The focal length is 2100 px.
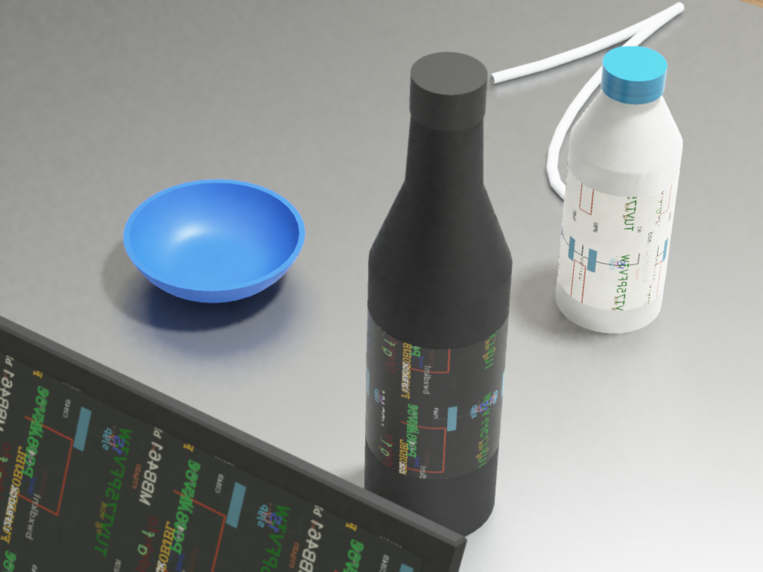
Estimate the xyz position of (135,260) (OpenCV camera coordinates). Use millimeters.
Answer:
(-123, -13, 1050)

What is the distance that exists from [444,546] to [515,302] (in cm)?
43.2

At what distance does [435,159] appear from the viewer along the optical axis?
824 millimetres

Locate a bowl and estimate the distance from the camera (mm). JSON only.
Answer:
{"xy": [214, 239], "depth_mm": 1099}

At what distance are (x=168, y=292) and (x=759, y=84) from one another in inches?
15.40

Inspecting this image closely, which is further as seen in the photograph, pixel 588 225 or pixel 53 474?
pixel 588 225

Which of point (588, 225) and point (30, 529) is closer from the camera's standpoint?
point (30, 529)

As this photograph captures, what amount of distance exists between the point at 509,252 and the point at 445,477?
10.9 centimetres

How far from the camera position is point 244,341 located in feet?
3.420

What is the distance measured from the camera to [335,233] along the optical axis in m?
1.111

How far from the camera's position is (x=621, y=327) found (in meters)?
1.050

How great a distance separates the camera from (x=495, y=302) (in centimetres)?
86.2

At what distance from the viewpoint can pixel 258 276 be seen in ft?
3.528

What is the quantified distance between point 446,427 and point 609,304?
0.177 m

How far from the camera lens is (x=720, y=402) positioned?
101.4 centimetres

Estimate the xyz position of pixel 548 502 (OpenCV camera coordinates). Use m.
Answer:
(0.076, 0.099, 0.960)

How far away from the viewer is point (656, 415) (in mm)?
1006

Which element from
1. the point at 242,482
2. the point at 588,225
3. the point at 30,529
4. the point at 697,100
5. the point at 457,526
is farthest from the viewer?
the point at 697,100
